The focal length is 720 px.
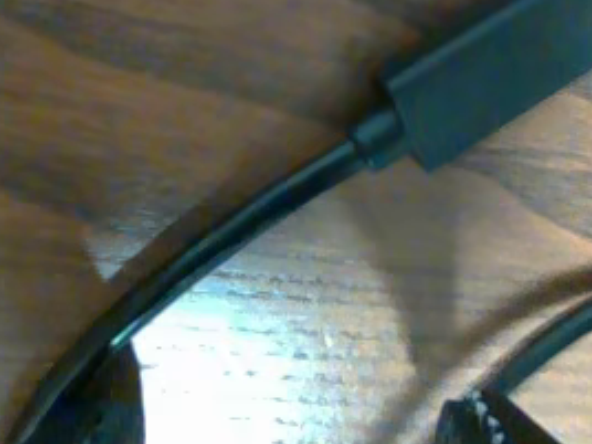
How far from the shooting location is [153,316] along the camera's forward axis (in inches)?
3.67

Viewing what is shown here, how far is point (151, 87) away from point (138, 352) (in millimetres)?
36

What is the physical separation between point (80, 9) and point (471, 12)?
0.153ft

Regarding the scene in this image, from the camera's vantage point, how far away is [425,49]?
0.285 ft

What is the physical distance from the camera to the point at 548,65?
0.294ft

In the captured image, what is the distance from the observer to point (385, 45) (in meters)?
0.09

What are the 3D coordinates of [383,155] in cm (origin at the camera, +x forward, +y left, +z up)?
(9.1, -1.1, 0.8)

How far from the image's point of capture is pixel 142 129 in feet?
0.28

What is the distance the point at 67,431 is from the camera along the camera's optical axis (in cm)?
8.0

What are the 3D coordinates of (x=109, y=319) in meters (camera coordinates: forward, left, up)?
(0.092, 0.024, -0.012)

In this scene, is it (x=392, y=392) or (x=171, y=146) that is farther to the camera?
(x=392, y=392)

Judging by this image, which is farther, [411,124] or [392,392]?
[392,392]

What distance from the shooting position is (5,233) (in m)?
0.09

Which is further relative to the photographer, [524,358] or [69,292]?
[524,358]

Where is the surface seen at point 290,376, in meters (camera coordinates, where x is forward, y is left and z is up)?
(0.104, 0.001, -0.022)

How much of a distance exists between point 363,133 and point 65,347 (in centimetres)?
4.7

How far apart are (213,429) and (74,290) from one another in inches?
1.17

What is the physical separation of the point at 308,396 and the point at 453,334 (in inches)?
0.93

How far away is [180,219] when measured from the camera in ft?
0.29

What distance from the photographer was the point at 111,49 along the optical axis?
8.0 cm
